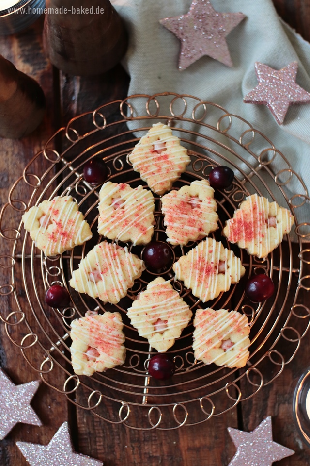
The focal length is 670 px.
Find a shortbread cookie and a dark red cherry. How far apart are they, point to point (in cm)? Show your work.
Shortbread cookie: pixel (107, 272), depth: about 46.0 cm
Dark red cherry: pixel (157, 255), depth: about 46.1 cm
Gap in the image plane: about 3.7 cm
Depth gap = 46.1 - 46.0 = 0.1 cm
Total distance = sqrt(gap in the image plane^2 + depth gap^2) = sqrt(3.7^2 + 0.1^2) = 3.7 cm
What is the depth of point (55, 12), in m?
0.445
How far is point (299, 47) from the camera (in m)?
0.499
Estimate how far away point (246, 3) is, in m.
0.494
